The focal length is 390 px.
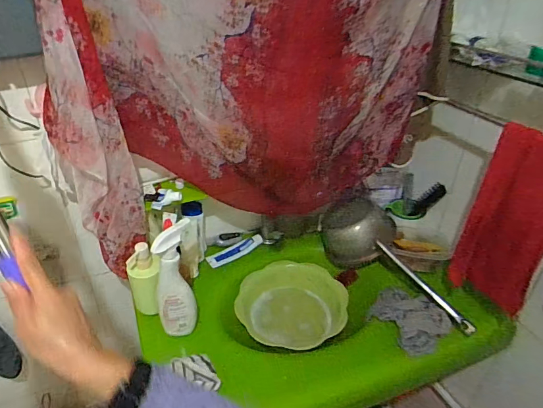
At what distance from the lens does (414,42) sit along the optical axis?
78.7cm

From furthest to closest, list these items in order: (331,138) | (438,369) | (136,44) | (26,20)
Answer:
1. (438,369)
2. (331,138)
3. (136,44)
4. (26,20)

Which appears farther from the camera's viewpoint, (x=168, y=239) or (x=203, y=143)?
(x=203, y=143)

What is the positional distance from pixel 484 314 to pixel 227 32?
0.841 metres

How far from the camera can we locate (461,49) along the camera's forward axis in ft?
2.735

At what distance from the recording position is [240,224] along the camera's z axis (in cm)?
111.9

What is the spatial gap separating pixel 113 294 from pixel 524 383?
3.396 feet

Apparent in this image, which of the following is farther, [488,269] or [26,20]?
[488,269]

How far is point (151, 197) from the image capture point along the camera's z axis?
2.820 feet

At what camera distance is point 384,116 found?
0.858 meters

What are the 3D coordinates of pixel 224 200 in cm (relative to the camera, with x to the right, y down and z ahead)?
(-11.4, -0.8, 92.9)

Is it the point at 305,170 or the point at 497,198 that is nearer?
the point at 497,198

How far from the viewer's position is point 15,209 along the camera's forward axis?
2.694ft

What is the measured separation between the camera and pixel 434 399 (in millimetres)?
1191

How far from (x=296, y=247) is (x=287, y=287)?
6.34 inches

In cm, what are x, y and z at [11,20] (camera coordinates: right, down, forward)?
(-41.9, -29.7, 58.4)

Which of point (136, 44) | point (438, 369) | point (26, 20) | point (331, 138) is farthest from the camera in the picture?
point (438, 369)

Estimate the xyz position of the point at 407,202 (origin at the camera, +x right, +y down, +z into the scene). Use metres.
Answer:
(0.371, -0.006, 1.127)

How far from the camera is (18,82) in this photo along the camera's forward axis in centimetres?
70.5

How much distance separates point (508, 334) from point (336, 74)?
2.230ft

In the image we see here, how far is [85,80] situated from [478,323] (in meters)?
1.006

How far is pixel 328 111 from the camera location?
0.828 metres

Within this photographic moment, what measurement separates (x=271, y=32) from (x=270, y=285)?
0.613 m
